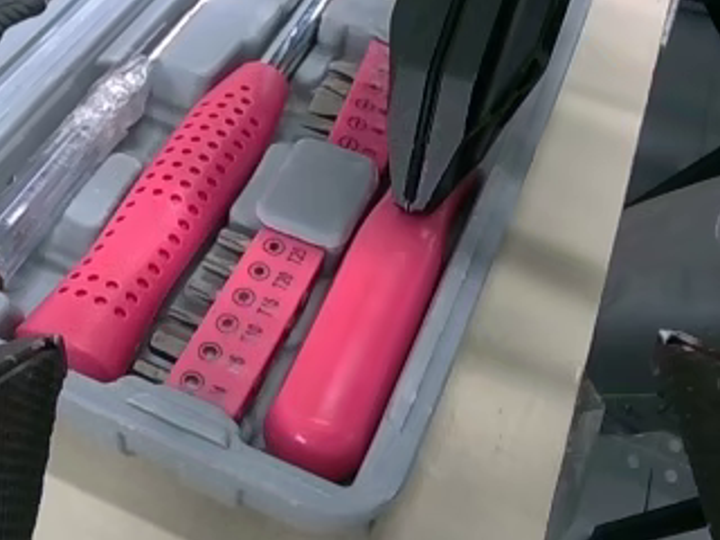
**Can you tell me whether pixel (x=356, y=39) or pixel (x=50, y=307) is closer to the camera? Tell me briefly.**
In the comparison between pixel (x=356, y=39) and pixel (x=50, y=307), the closer to the camera is pixel (x=50, y=307).

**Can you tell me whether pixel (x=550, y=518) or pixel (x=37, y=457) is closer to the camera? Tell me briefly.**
In the comparison between pixel (x=550, y=518) and pixel (x=37, y=457), the closer to the camera is pixel (x=37, y=457).

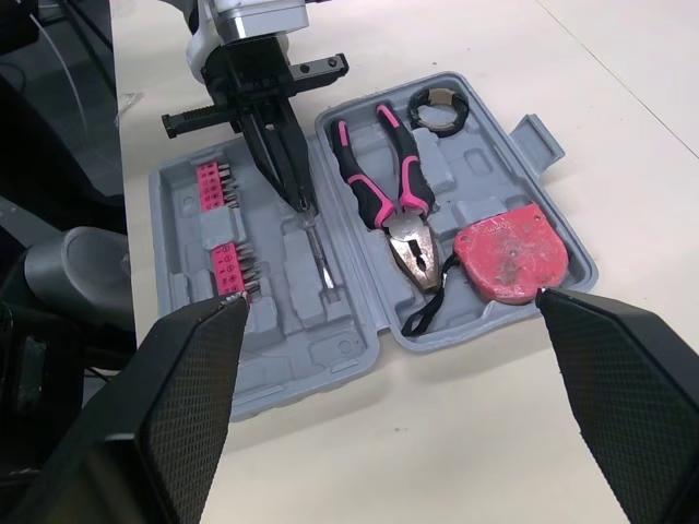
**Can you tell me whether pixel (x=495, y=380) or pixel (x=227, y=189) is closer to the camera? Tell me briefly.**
In the comparison between pixel (x=495, y=380) and pixel (x=227, y=189), the closer to the camera is pixel (x=495, y=380).

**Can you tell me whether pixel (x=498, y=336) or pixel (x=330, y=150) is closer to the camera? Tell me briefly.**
In the comparison between pixel (x=498, y=336) and pixel (x=330, y=150), the closer to the camera is pixel (x=498, y=336).

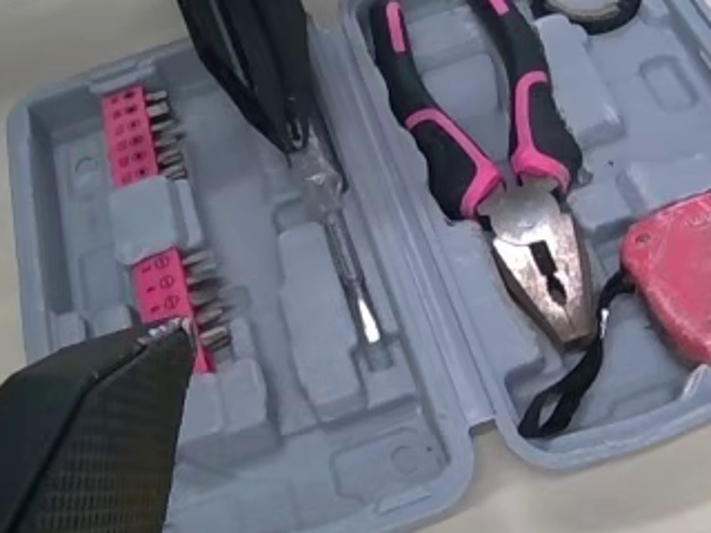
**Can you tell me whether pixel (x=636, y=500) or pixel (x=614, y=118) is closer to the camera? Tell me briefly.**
In the comparison between pixel (x=636, y=500) and pixel (x=614, y=118), the closer to the camera is pixel (x=636, y=500).

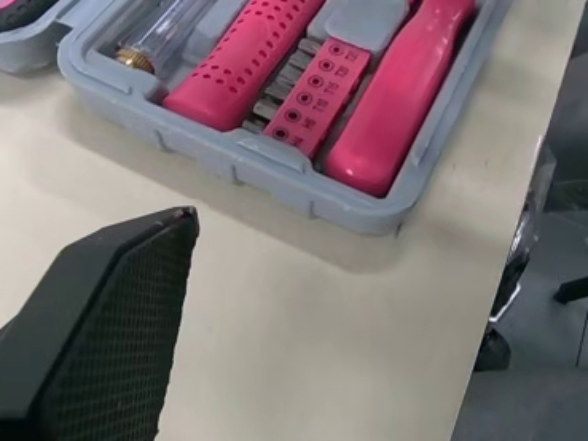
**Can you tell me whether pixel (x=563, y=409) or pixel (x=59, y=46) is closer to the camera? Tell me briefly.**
In the comparison between pixel (x=563, y=409) and pixel (x=59, y=46), the closer to the camera is pixel (x=59, y=46).

